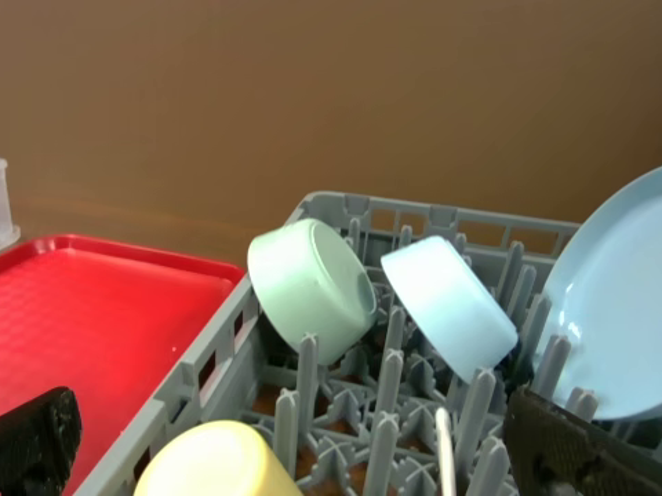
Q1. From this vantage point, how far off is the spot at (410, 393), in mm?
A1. approximately 367 mm

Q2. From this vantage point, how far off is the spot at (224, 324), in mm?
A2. approximately 278 mm

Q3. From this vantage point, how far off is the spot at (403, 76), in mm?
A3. approximately 548 mm

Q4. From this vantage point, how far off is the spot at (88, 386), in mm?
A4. approximately 341 mm

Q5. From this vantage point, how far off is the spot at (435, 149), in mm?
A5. approximately 575 mm

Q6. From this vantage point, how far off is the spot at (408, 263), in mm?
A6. approximately 328 mm

